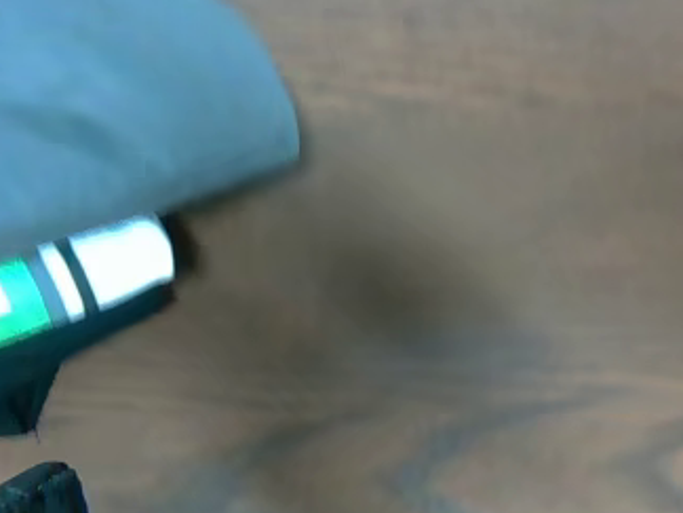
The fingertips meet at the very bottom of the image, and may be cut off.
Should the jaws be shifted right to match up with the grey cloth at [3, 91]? No.
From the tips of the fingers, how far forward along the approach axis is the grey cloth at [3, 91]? 18.8 centimeters along the approach axis.
